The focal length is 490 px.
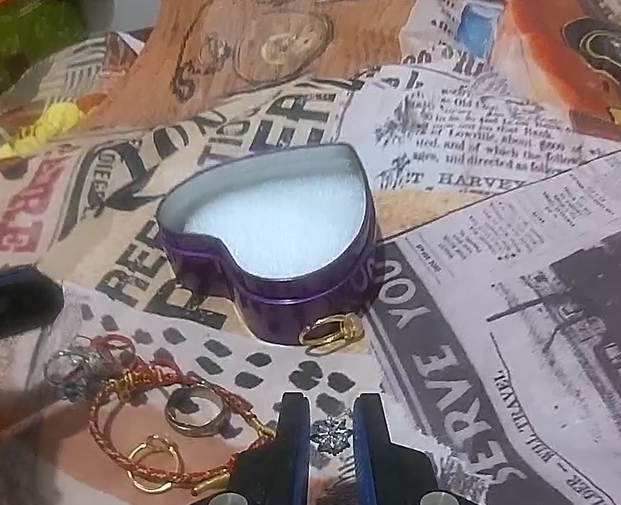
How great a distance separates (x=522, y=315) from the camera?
0.18 metres

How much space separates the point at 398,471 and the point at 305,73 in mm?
494

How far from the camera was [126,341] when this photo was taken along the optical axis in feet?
0.66

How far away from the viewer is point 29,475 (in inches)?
5.53

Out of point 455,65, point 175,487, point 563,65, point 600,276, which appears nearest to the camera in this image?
point 175,487

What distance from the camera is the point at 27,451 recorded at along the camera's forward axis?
0.15m

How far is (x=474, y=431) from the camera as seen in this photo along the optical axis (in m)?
0.15

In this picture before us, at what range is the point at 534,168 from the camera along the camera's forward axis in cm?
25.4

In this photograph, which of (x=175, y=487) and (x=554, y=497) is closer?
(x=554, y=497)

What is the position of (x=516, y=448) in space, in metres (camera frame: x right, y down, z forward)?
(0.069, 0.064, 0.145)

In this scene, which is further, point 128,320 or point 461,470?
point 128,320

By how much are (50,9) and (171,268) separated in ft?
5.43

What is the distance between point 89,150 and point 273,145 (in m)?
0.15

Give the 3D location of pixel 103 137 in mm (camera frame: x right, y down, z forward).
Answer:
(-238, -136, 525)

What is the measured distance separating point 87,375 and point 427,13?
1.716ft

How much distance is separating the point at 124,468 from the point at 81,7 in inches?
73.75

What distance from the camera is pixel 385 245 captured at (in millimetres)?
230

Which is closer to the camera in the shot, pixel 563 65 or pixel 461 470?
pixel 461 470

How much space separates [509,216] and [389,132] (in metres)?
0.10

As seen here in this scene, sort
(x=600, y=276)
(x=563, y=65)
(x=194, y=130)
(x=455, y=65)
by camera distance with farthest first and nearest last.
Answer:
(x=563, y=65)
(x=455, y=65)
(x=194, y=130)
(x=600, y=276)

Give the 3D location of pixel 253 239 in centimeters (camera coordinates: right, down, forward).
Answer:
(-2.4, -0.6, 20.6)

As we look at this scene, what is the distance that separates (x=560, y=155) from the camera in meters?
0.26

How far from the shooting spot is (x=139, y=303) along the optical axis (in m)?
0.22
